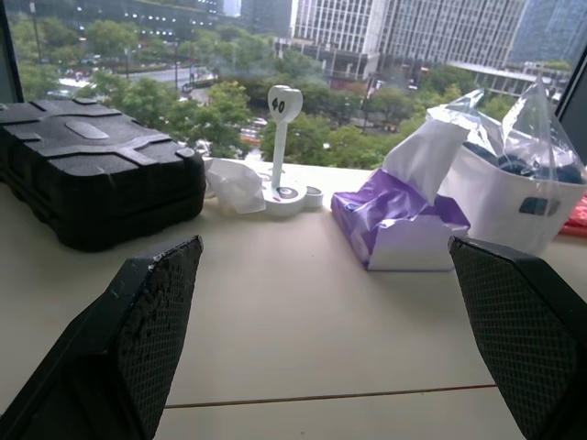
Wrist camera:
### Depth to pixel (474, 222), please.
About 42.0 centimeters from the camera.

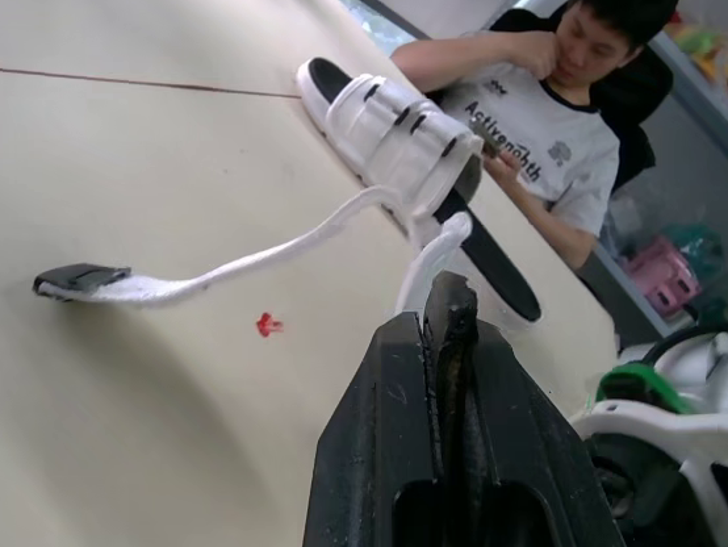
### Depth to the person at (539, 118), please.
About 105.3 centimeters from the camera.

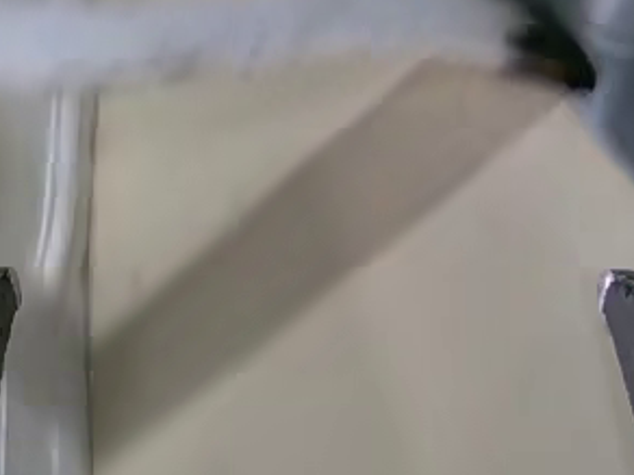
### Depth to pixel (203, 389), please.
About 15.2 centimeters from the camera.

